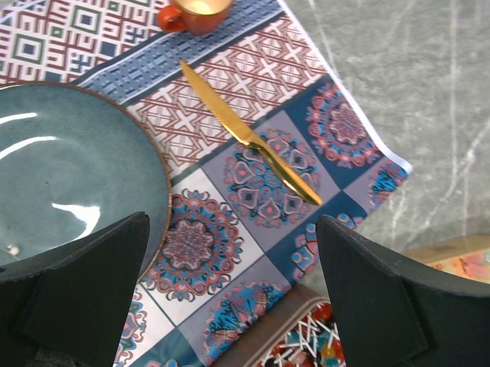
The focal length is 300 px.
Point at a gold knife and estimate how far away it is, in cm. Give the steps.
Pixel: (249, 141)
Edge pixels: (181, 70), (314, 204)
Apparent span = sqrt((314 - 181)**2 + (204 - 70)**2) = 189 px
Real span ~ 20.6 cm
Distance from the camera = focal length * real span / apparent span = 300 * 20.6 / 189 = 32.7 cm
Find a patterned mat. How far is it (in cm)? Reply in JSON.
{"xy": [253, 176], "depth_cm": 32.6}
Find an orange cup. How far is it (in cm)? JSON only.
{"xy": [195, 11], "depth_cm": 26.9}
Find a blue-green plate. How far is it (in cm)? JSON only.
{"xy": [69, 168], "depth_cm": 27.8}
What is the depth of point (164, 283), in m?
0.297
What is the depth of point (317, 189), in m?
0.341
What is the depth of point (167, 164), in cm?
30.6
